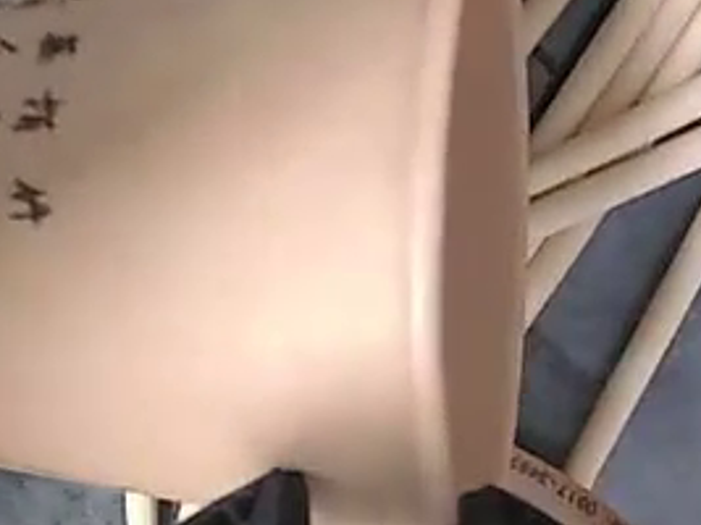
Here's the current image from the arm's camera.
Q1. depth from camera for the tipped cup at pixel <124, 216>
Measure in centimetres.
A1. 12.4 cm

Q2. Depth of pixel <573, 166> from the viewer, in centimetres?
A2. 17.5 cm

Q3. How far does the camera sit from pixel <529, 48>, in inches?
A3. 6.8 in

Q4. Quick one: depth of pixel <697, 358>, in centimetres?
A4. 19.0 cm

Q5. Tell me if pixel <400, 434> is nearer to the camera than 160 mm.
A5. Yes

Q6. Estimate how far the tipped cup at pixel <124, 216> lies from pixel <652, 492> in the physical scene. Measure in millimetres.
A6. 115 mm

